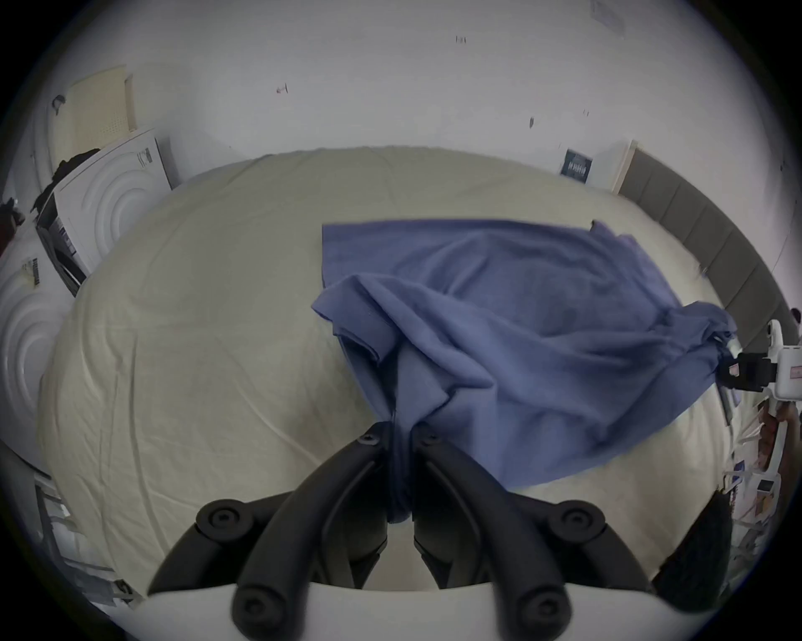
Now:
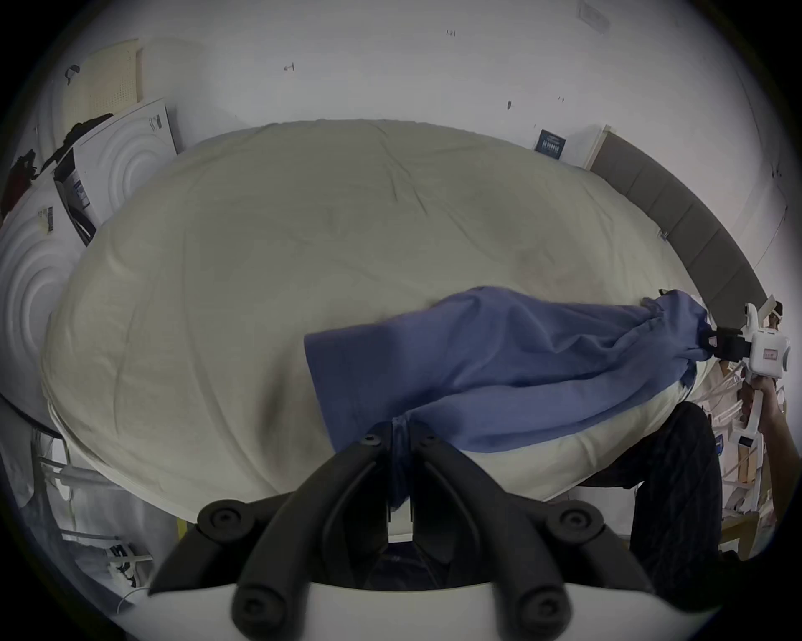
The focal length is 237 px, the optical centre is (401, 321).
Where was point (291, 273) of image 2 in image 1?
[248, 464]
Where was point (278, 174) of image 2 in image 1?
[245, 253]
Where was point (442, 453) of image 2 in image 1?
on the gripper
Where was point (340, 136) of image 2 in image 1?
[333, 178]
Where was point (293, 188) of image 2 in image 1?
[255, 286]
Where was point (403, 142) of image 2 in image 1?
[409, 186]
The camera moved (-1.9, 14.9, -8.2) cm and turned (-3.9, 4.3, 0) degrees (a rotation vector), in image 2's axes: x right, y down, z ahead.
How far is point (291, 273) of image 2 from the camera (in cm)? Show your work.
Match in image 1: (248, 464)
Lens distortion: too large to triangulate
Estimated depth ≈ 21.7 cm
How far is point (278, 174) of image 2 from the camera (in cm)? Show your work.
Match in image 1: (245, 253)
Lens distortion: too large to triangulate
Estimated depth ≈ 33.3 cm
